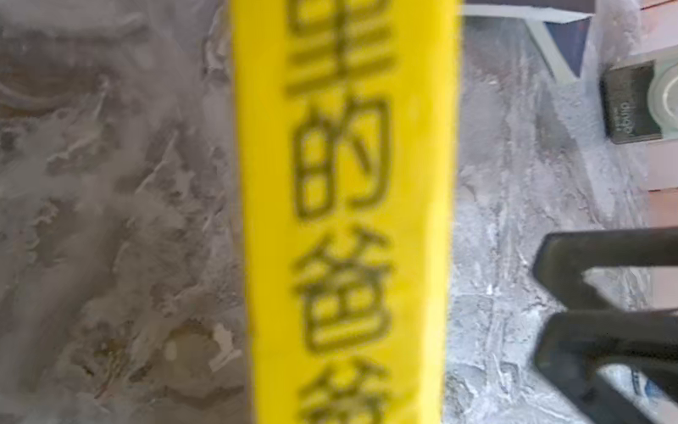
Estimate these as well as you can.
From this vantage point, how far off is pixel (460, 407)?
[A] 0.177 metres
[B] 0.112 metres
[C] 0.279 metres
[D] 0.071 metres
Answer: [C] 0.279 metres
Of pixel (162, 196) and pixel (534, 221), which has the smaller depth?
[A] pixel (534, 221)
[B] pixel (162, 196)
Answer: [B] pixel (162, 196)
What's the spatial distance between pixel (523, 363) and pixel (460, 407)?
[A] 0.073 metres
[B] 0.038 metres
[C] 0.010 metres
[D] 0.020 metres
Answer: [A] 0.073 metres
